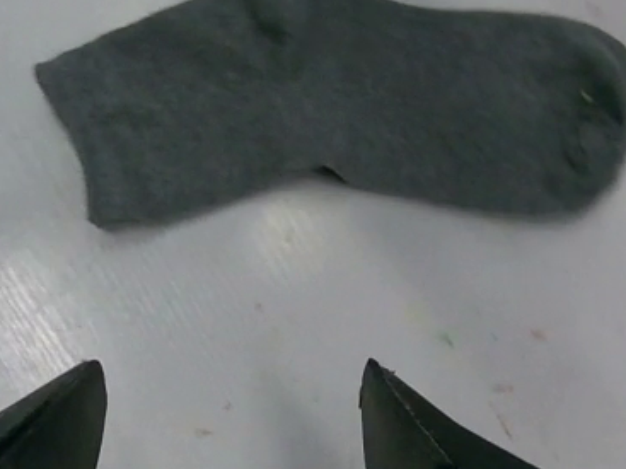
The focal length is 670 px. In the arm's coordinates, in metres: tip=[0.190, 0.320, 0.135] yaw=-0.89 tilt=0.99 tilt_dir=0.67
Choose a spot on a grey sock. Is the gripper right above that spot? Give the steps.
Grey sock: at (280, 74)
Where the gripper would land: (239, 377)
Gap right in the image ≈ 0.017 m
Gap up in the image ≈ 0.129 m
Image right, in the arm's axes = (cos(yaw), sin(yaw)) = (cos(-0.89), sin(-0.89)) = (0.629, -0.777)
Image up, in the arm's axes = (-sin(yaw), cos(yaw)) = (0.777, 0.629)
Move = gap right · image right + gap up · image up = 0.017 · (0.629, -0.777) + 0.129 · (0.777, 0.629) = (0.111, 0.068) m
Target = tip + move = (0.190, 0.320) + (0.111, 0.068) = (0.301, 0.388) m
Distance to move = √(0.111² + 0.068²) = 0.130 m
Lined up (within 0.02 m)? 0.130 ≥ 0.02, so no
